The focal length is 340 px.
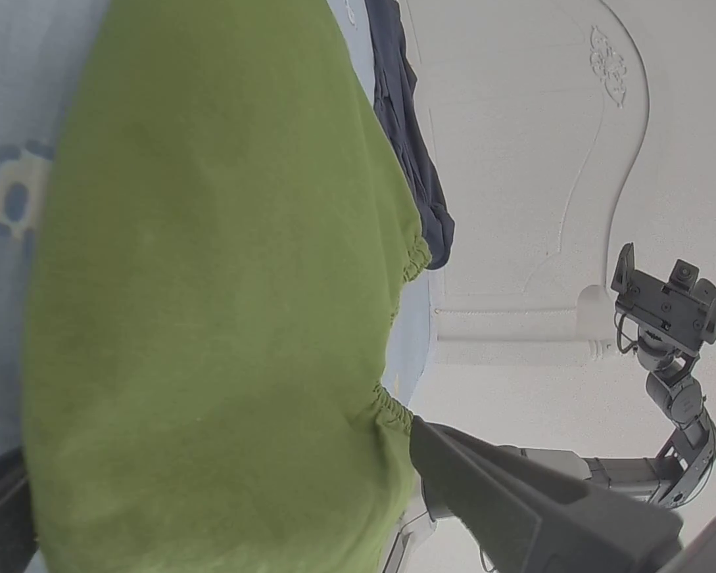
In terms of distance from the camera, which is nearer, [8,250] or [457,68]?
[8,250]

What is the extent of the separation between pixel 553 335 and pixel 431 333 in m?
0.307

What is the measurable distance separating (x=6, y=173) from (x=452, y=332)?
926mm

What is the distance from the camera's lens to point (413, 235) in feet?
0.770

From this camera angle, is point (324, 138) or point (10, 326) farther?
point (324, 138)

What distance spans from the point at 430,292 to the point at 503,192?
0.309 meters

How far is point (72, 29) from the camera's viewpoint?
54 millimetres

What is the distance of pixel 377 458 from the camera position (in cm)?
15.4

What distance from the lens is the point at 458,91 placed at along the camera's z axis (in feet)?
2.779

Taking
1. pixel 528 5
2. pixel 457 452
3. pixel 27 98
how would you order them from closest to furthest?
pixel 27 98 → pixel 457 452 → pixel 528 5

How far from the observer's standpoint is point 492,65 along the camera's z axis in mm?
813

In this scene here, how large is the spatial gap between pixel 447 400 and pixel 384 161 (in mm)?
853

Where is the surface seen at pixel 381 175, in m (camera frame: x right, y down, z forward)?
(0.014, -0.058, 0.179)

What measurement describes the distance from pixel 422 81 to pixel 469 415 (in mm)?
901

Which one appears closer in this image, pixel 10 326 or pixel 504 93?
pixel 10 326

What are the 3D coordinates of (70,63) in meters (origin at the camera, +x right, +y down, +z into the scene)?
(-0.071, -0.059, 0.056)

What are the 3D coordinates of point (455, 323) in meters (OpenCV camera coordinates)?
(0.253, 0.095, 0.899)

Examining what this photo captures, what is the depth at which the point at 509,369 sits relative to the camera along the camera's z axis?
0.868 m

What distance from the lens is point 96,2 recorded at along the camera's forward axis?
59 mm

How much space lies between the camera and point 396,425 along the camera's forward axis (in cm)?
20.5

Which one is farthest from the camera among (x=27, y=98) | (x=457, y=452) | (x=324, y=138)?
(x=324, y=138)

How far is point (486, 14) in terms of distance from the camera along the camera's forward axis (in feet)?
2.616
